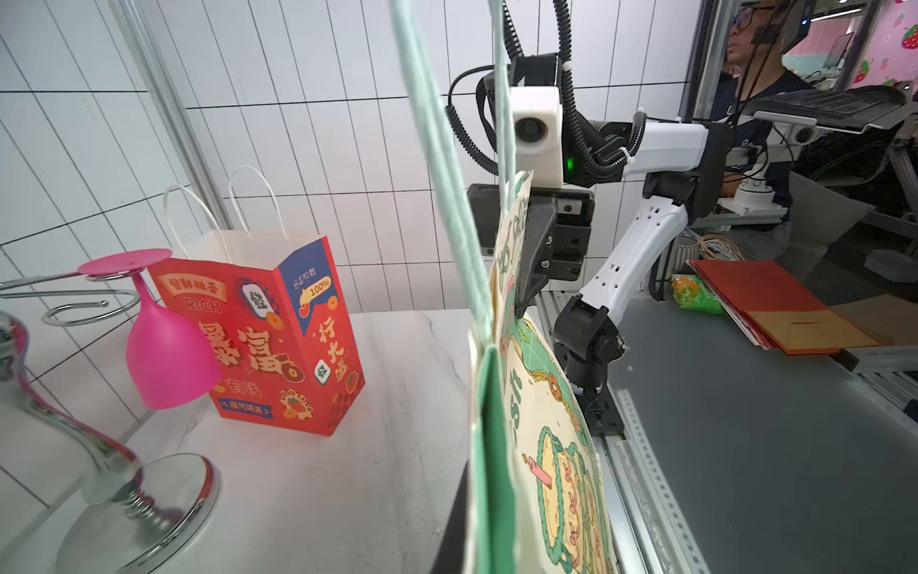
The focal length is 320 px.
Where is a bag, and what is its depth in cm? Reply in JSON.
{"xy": [256, 285], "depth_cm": 38.7}
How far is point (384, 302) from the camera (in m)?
0.825
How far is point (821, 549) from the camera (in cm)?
34.9
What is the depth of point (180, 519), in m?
0.386
